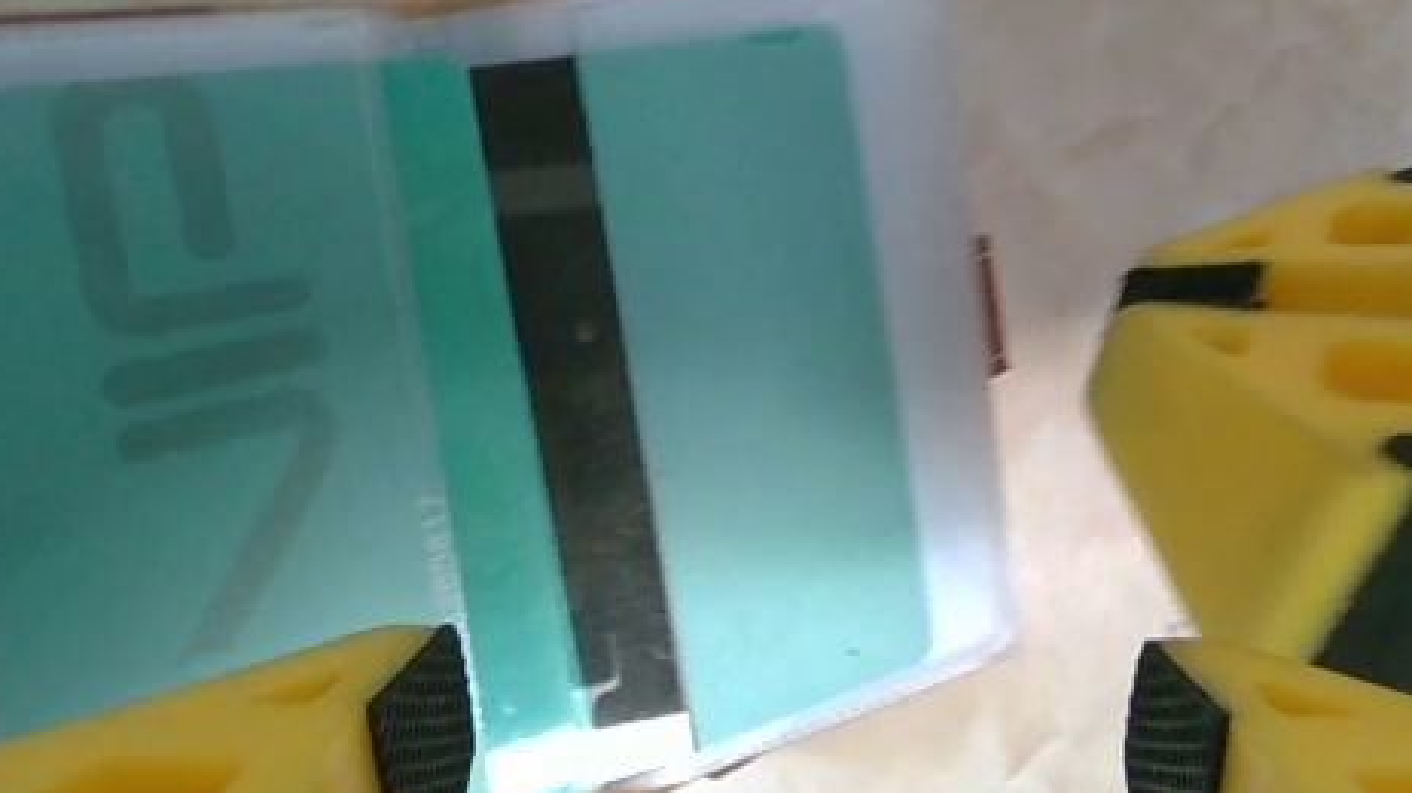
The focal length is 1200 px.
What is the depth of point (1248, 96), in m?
0.25
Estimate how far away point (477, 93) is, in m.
0.13
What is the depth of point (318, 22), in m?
0.12
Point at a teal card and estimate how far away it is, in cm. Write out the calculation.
Location: (727, 138)
Edges: (707, 41), (818, 706)
Apparent span = √((818 − 707)² + (706 − 41)²) = 674 px
True span ≈ 8.7 cm
Depth = focal length × true span / apparent span = 1200 × 8.7 / 674 = 15.5 cm
